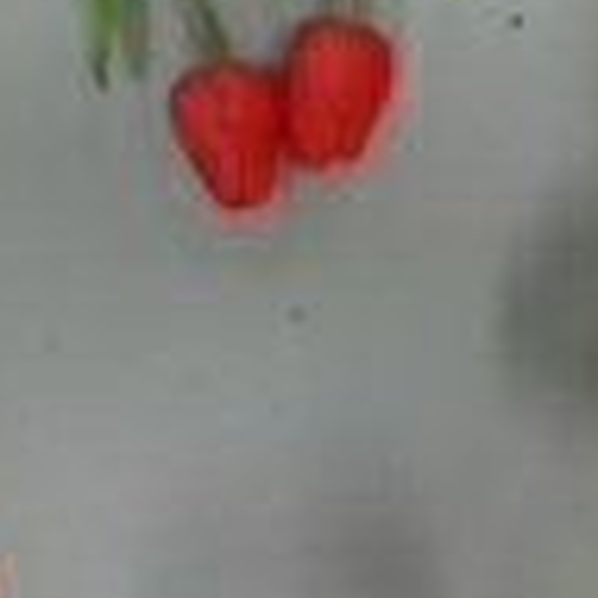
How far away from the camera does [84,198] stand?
0.327 meters

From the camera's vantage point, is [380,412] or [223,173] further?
[380,412]

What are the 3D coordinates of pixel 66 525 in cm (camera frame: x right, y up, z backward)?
(-9.1, -8.9, -37.8)

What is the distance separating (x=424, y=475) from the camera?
0.364m

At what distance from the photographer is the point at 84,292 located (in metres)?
0.341

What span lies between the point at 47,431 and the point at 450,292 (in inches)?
6.26

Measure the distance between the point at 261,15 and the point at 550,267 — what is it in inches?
5.12

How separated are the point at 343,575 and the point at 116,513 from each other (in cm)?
9.3

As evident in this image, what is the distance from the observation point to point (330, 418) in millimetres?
357

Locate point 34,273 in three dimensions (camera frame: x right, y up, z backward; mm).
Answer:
(-92, 9, -338)

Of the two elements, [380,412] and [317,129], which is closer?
[317,129]

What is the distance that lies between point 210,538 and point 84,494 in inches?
2.04

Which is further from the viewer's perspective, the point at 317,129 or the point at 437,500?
the point at 437,500

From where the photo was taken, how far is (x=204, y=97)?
0.284m

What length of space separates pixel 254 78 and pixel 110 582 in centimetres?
21.6

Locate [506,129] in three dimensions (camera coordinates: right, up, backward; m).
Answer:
(0.068, 0.056, -0.313)

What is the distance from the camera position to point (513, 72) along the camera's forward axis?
0.306 metres

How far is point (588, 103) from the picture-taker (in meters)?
0.309

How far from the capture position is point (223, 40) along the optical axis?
1.001 feet

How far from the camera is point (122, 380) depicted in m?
0.354
